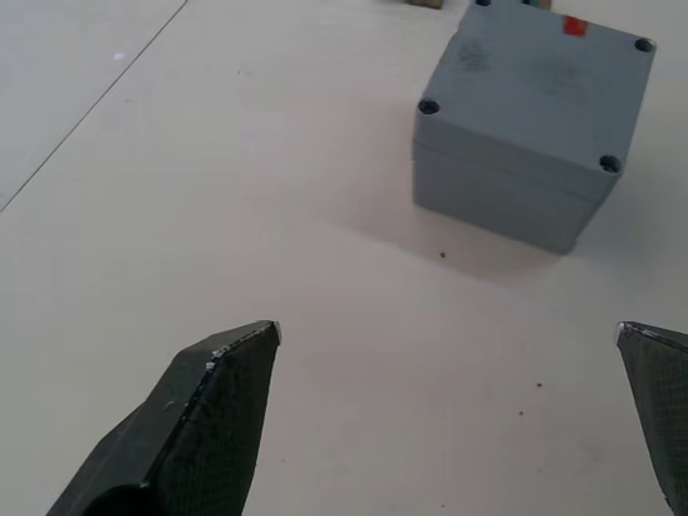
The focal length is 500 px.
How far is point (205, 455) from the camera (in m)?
0.07
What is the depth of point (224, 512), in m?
0.07
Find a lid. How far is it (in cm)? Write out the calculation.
Pixel: (539, 88)
Opposite edges: (438, 65), (634, 123)
Size in the image = sqrt((634 - 438)^2 + (123 - 65)^2) = 204 px
Physical size ≈ 7.6 cm
Distance = focal length * physical size / size in the image = 500 * 7.6 / 204 = 18.6 cm
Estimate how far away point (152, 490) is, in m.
0.06
